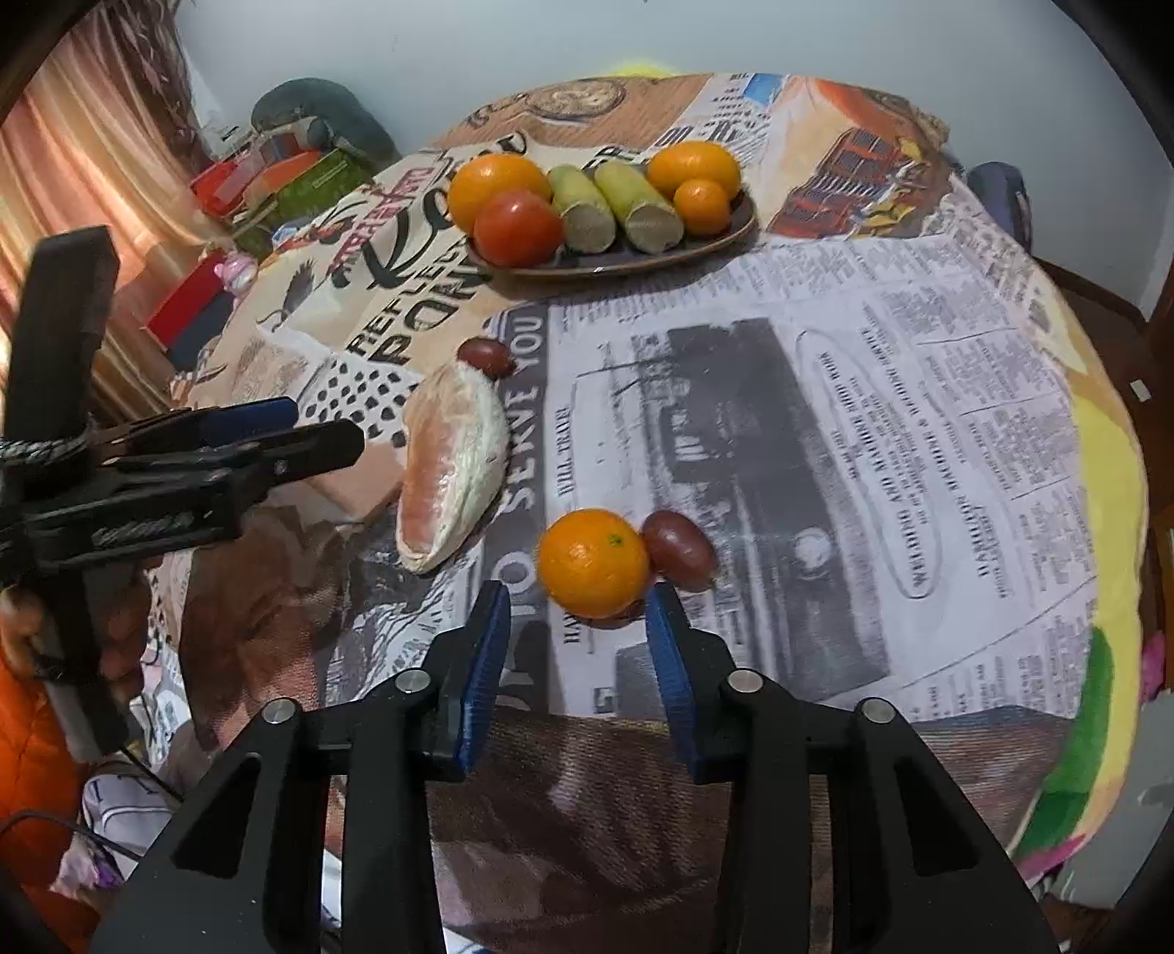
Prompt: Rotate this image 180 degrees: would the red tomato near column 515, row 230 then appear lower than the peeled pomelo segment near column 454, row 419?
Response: yes

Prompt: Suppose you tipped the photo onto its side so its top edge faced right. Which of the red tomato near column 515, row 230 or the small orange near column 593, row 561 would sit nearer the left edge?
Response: the small orange

